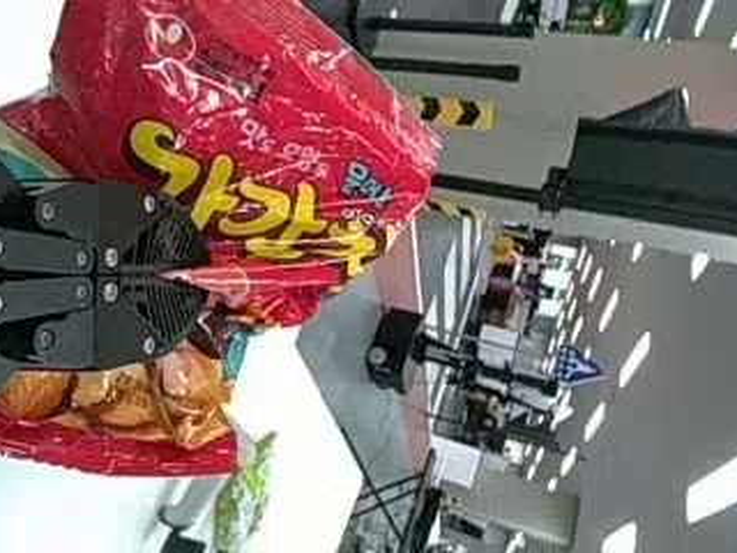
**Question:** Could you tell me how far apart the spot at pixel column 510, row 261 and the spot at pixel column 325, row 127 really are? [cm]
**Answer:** 1030.2 cm

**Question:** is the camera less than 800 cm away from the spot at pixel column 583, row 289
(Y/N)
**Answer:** N

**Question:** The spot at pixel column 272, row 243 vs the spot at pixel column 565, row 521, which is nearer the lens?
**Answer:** the spot at pixel column 272, row 243

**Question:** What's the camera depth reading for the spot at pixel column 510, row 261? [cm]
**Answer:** 1010.1 cm

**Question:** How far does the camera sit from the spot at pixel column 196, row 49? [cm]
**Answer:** 18.4 cm

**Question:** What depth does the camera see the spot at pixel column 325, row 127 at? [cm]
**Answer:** 21.1 cm

